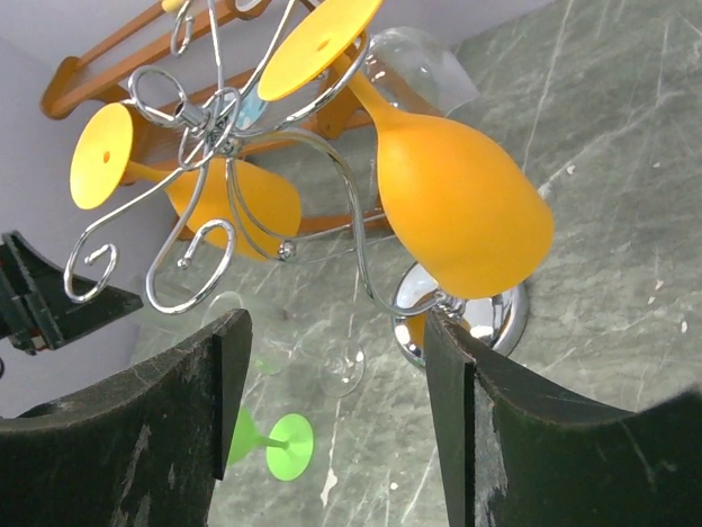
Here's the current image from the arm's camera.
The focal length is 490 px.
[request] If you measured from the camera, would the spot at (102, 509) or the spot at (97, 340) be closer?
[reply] the spot at (102, 509)
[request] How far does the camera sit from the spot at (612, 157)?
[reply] roughly 468 millimetres
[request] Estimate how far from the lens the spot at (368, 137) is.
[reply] roughly 709 millimetres
